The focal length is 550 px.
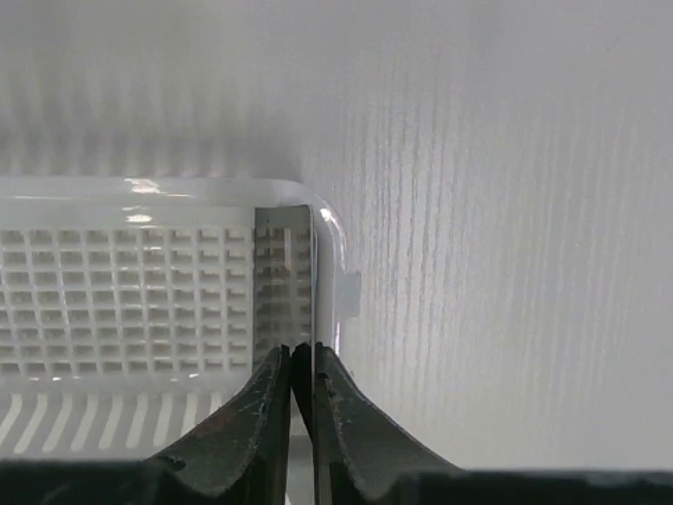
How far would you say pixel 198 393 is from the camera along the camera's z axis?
8.50 inches

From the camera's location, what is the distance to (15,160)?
0.181 m

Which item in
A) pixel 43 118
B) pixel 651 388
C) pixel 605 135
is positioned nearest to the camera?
pixel 43 118

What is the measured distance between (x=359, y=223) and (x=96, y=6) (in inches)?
4.38

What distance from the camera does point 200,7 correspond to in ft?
0.575

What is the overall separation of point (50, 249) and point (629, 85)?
0.705ft

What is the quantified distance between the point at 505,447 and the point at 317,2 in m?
0.197

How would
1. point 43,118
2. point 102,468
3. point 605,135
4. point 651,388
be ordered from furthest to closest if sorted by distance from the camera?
point 651,388, point 605,135, point 43,118, point 102,468

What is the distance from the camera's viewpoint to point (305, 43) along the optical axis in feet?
0.598

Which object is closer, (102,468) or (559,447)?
(102,468)

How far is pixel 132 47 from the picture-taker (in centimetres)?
17.6

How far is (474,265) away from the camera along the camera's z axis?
0.213 meters

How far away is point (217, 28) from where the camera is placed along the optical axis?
17.7 centimetres

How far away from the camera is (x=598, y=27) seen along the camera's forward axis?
0.633ft

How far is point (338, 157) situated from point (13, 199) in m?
0.114

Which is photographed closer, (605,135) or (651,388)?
(605,135)

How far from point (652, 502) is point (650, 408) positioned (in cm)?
25.1

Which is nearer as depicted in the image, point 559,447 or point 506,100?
point 506,100

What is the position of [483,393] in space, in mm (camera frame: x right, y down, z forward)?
(63, 60, 232)

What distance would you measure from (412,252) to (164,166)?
0.312ft

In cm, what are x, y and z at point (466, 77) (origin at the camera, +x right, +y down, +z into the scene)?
(4.4, -6.0, 19.2)

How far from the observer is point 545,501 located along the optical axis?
32mm

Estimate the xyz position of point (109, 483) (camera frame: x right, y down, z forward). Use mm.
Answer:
(-14, 14, 31)
